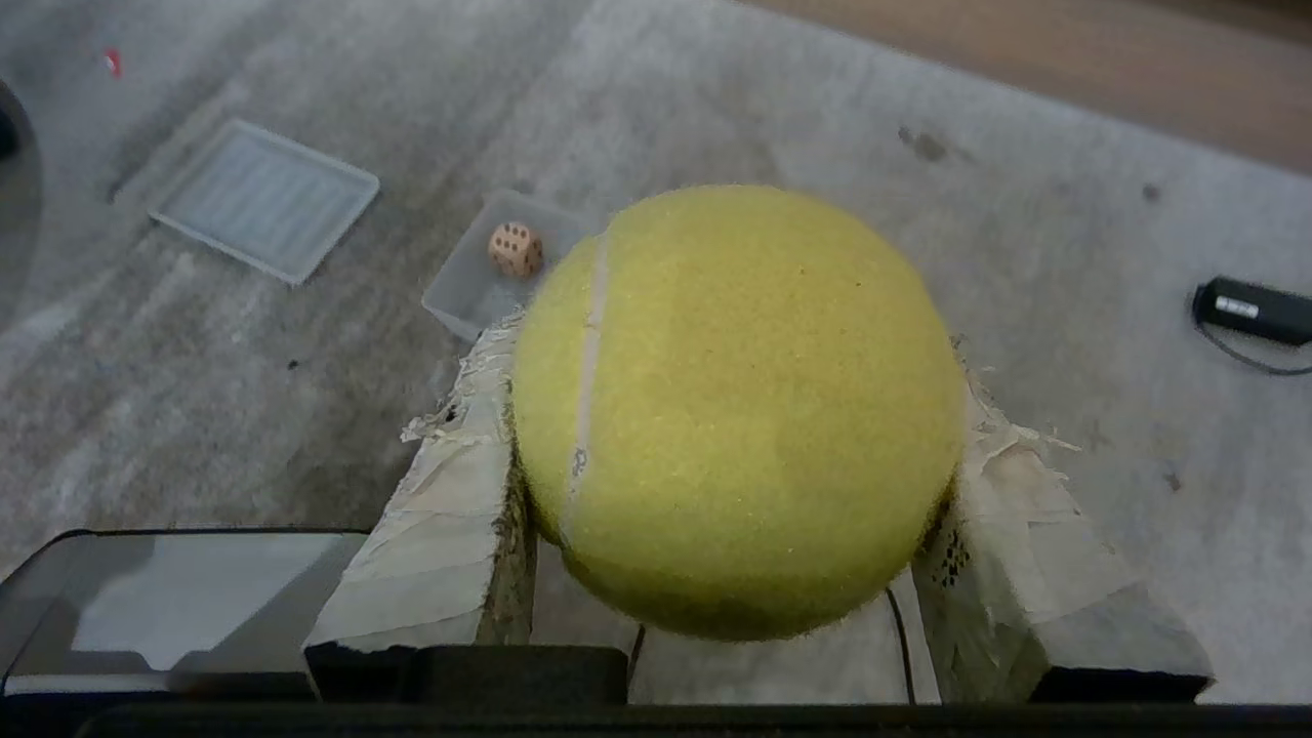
Does the beige die measure more than 10 centimeters in width? Yes or no?
no
In the wrist camera's frame, what's the left/right, up/down and forward/back translation from the beige die at x=515, y=249 to the box at x=458, y=293?
left 7.8 centimeters; down 4.8 centimeters; forward 3.6 centimeters
